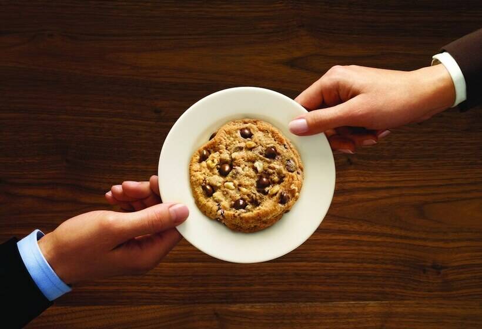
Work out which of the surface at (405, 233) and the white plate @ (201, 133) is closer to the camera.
the white plate @ (201, 133)
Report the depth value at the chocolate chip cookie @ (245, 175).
approximately 23.3 inches
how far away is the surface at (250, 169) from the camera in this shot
approximately 23.4 inches
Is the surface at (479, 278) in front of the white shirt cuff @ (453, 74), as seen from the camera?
no
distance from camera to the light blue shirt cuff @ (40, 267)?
approximately 23.5 inches
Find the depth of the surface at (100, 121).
approximately 28.8 inches
